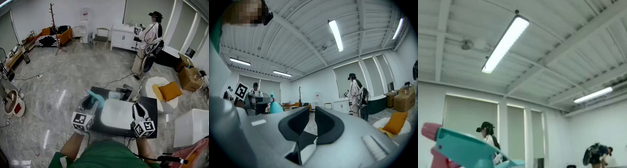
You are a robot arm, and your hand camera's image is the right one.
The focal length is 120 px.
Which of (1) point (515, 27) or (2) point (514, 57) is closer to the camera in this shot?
(1) point (515, 27)

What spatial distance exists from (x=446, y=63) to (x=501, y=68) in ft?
3.83

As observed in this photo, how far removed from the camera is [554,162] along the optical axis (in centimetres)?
375.0

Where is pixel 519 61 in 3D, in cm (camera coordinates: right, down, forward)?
(-5.6, -46.5, 257.0)

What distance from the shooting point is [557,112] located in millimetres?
4911

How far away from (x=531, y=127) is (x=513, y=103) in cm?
97.2

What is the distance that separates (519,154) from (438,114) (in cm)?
248.6

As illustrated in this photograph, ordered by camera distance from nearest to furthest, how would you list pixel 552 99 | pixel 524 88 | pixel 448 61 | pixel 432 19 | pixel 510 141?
pixel 432 19 → pixel 448 61 → pixel 510 141 → pixel 524 88 → pixel 552 99

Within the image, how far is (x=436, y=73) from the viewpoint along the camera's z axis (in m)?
2.04

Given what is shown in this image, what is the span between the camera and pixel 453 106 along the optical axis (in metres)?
2.51

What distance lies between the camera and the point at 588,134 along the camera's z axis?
4325 mm

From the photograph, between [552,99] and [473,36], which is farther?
[552,99]

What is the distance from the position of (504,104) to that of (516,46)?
1.77 metres

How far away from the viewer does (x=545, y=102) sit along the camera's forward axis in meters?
4.26

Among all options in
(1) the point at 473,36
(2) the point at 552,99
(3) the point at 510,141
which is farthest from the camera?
(2) the point at 552,99

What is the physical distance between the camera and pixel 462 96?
9.074ft

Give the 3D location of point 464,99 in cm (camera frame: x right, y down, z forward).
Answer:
(-143.8, 33.7, 279.8)

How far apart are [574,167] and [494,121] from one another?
7.605ft

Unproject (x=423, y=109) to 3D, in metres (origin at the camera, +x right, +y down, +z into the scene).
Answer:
(-2.101, 0.453, 1.989)

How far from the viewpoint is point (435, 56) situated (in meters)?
1.93

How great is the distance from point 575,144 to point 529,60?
13.217 feet

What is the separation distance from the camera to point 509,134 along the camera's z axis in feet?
10.40

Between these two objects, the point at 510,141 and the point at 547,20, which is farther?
the point at 510,141
